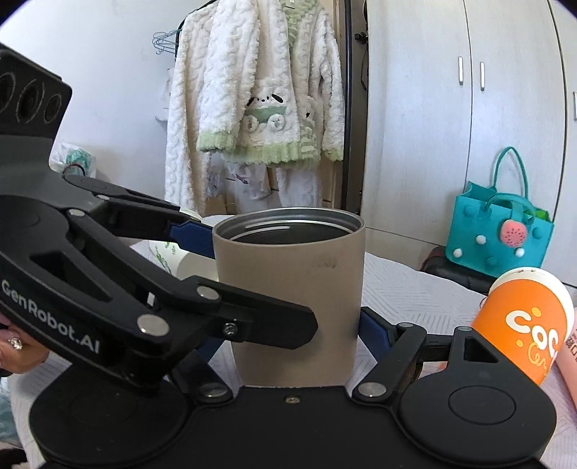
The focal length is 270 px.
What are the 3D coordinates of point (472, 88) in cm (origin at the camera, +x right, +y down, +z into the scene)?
(55.2, -49.6, 56.0)

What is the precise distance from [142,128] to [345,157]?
105.3 centimetres

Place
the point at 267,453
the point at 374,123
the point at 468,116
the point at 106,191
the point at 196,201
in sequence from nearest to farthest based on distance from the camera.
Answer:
the point at 267,453
the point at 106,191
the point at 468,116
the point at 374,123
the point at 196,201

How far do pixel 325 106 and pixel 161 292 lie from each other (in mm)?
885

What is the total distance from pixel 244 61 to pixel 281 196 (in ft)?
1.811

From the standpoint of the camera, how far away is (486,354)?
65 mm

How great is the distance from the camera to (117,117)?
0.962 meters

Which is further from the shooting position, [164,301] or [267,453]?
[164,301]

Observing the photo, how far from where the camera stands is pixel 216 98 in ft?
1.828

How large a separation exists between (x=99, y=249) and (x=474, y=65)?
37.57 inches

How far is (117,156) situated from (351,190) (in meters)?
1.134

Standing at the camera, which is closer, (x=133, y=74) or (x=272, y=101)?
(x=272, y=101)

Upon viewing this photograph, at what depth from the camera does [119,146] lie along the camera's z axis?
3.388 feet

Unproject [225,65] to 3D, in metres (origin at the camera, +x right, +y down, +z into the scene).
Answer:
(-0.158, -0.451, 0.519)

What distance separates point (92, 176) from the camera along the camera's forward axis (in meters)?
0.910

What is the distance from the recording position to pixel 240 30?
1.623 feet

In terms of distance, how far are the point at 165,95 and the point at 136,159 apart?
0.357 meters

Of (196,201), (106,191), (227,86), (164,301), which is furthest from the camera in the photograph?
(196,201)

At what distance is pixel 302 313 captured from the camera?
0.092 metres

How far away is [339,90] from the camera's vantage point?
76.2 cm

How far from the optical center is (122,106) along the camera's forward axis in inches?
37.70

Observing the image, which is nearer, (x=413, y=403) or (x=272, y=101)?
(x=413, y=403)

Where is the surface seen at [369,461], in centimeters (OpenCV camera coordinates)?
(1.4, 3.6, 3.5)
